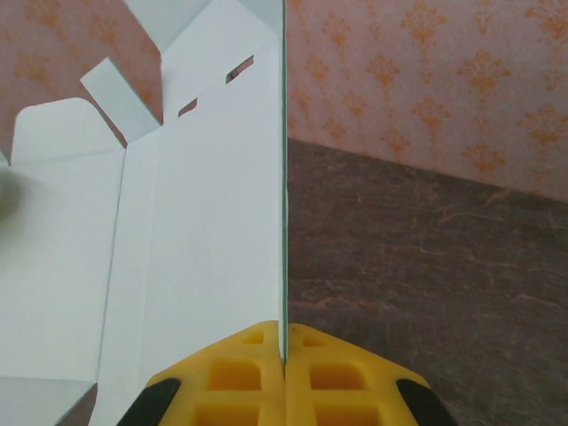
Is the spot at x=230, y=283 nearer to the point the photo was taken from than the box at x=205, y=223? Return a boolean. true
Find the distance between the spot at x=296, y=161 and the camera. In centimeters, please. Depth: 71.9 cm.
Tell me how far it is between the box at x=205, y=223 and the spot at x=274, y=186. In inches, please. Approximately 1.8 in.
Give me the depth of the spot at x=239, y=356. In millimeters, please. Around 72 mm.
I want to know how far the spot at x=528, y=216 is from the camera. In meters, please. Roughly 0.429 m from the viewpoint.
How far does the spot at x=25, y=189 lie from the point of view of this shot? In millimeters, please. It's about 242 mm away.
